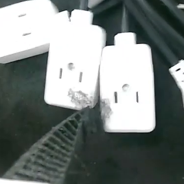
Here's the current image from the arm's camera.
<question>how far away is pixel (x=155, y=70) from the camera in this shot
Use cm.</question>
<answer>approximately 13.5 cm</answer>
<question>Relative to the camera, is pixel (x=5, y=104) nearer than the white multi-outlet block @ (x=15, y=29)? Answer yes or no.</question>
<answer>no</answer>
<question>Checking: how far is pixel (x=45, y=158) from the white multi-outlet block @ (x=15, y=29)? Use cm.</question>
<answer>approximately 8.1 cm</answer>
